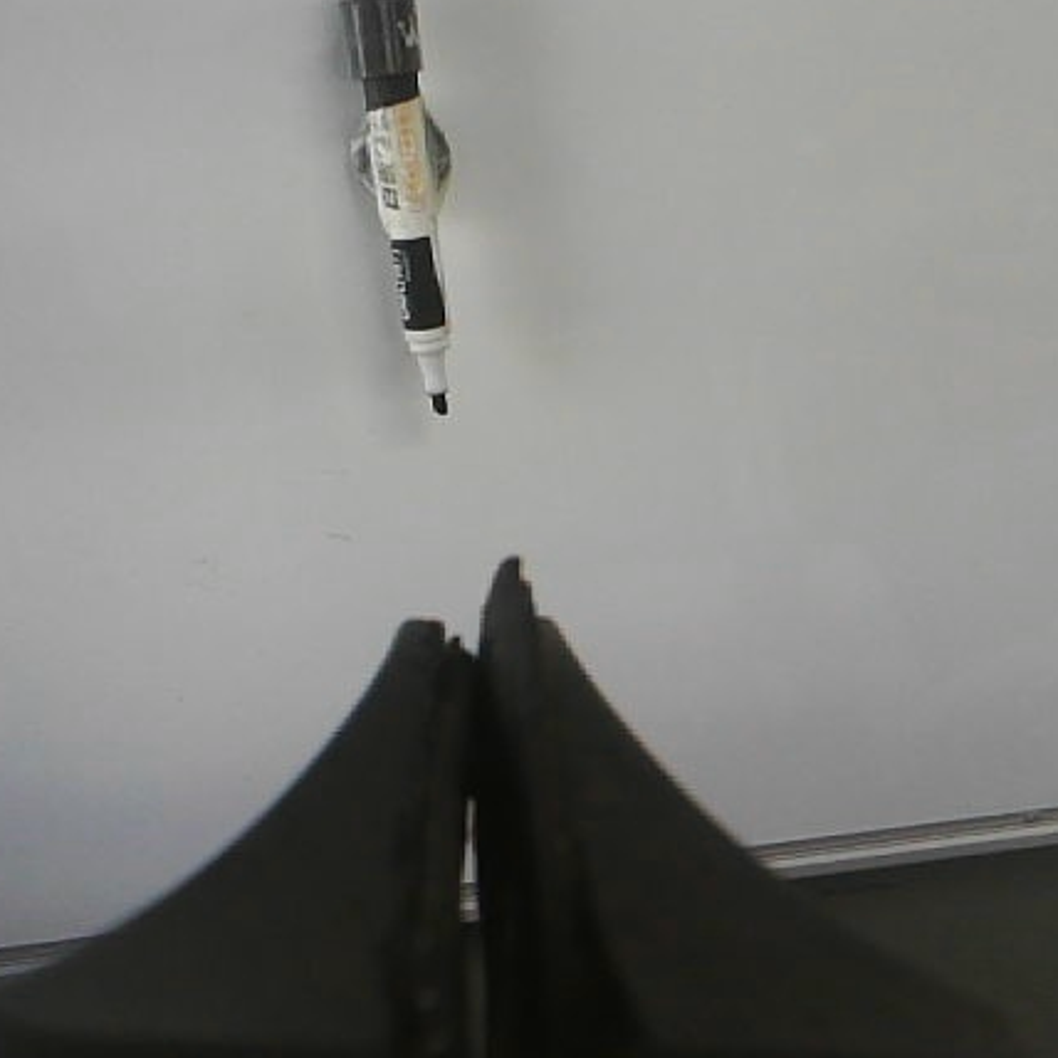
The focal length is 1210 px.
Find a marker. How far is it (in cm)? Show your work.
Position in the image: (376, 8)
Edges: (375, 185), (436, 176)
Size in the image = sqrt((436 - 375)^2 + (185 - 176)^2) = 62 px
Real size: about 1.8 cm
Depth = focal length * real size / size in the image = 1210 * 1.8 / 62 = 35.1 cm
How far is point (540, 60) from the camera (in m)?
0.364
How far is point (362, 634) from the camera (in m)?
0.428
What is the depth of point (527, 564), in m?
0.425
